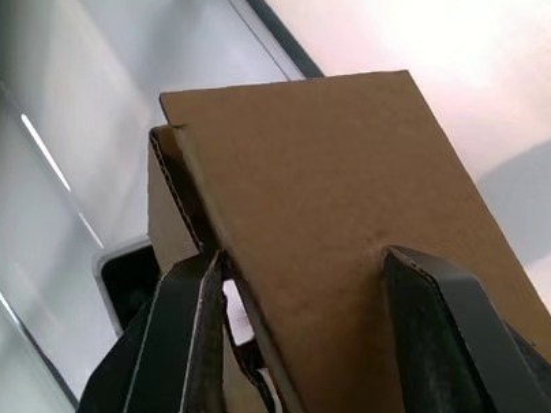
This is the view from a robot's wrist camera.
<question>How far does the camera sit from point (405, 315)?
A) 18.1cm
B) 8.6cm
C) 12.5cm</question>
<answer>B</answer>
<question>depth of point (441, 312)
A) 10.7cm
B) 15.8cm
C) 7.2cm</question>
<answer>C</answer>
<question>camera distance: point (318, 255) less than point (480, 218)?
A) No
B) Yes</question>
<answer>B</answer>
<question>What's the 3D distance point (441, 312) to point (450, 360)? Measure in centimeters.</question>
<answer>0.7cm</answer>
